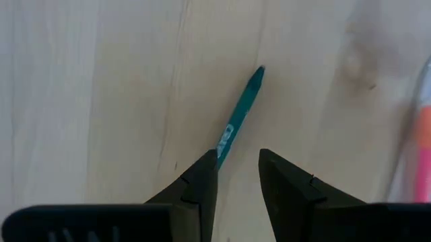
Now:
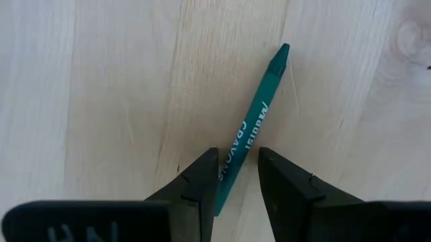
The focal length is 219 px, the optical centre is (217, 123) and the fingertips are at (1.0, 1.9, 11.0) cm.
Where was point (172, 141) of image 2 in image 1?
[171, 142]
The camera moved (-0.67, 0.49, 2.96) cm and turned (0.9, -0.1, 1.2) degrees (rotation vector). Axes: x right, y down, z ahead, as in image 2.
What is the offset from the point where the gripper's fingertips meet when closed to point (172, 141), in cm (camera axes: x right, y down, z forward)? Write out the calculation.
In image 1: (171, 142)
Lens distortion: small
Corrected for the turn = (171, 142) rotated by (-0.9, 0.1, -1.2) degrees = (172, 146)
Parallax in y = 146 - 141 = 5 px, too small to triangulate
Estimated depth: about 10.8 cm
Right of the camera = (x - centre x) * depth / focal length = (172 - 217) * 10.8 / 219 = -2.2 cm
Down from the camera = (y - centre y) * depth / focal length = (141 - 123) * 10.8 / 219 = 0.9 cm
From the fingertips = (right, down, depth) - fingertips = (-2.2, 0.9, 10.8) - (1.0, 1.9, 11.0) = (-3.2, -1.0, -0.2) cm
If I closed now, would that point be between the fingertips? maybe
